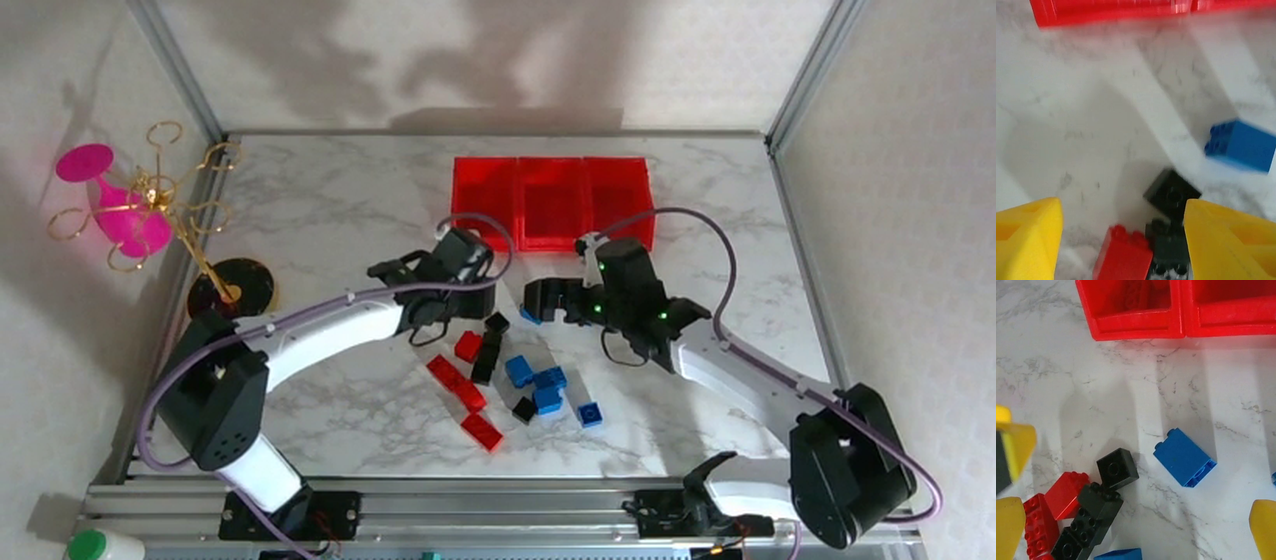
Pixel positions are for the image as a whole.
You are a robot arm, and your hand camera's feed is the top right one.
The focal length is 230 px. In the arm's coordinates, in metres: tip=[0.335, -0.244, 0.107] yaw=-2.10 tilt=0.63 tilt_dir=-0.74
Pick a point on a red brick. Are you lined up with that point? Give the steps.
Red brick: at (1122, 256)
Where the gripper would land if lowered straight down: (1107, 186)
Offset right in the picture ≈ 0.009 m
Offset up in the picture ≈ -0.046 m
Picture right, in the arm's axes = (cos(yaw), sin(yaw)) = (cos(-2.10), sin(-2.10)) = (-0.505, -0.863)
Picture up, in the arm's axes = (-sin(yaw), cos(yaw)) = (0.863, -0.505)
Move = offset right · picture right + offset up · picture up = 0.009 · (-0.505, -0.863) + (-0.046) · (0.863, -0.505) = (-0.044, 0.015) m
New position = tip + move = (0.335, -0.244) + (-0.044, 0.015) = (0.291, -0.229) m
Length of the move = √((-0.044)² + 0.015²) = 0.046 m
Lined up (within 0.02 m)? 0.046 ≥ 0.02, so no
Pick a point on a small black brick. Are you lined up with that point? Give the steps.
Small black brick: at (1172, 192)
Where the gripper would land if lowered straight down: (1107, 186)
Offset right in the picture ≈ 0.048 m
Offset up in the picture ≈ -0.003 m
Picture right, in the arm's axes = (cos(yaw), sin(yaw)) = (cos(-2.10), sin(-2.10)) = (-0.505, -0.863)
Picture up, in the arm's axes = (-sin(yaw), cos(yaw)) = (0.863, -0.505)
Move = offset right · picture right + offset up · picture up = 0.048 · (-0.505, -0.863) + (-0.003) · (0.863, -0.505) = (-0.027, -0.040) m
New position = tip + move = (0.335, -0.244) + (-0.027, -0.040) = (0.308, -0.284) m
Length of the move = √((-0.027)² + (-0.040)²) = 0.048 m
Lined up (within 0.02 m)? 0.048 ≥ 0.02, so no
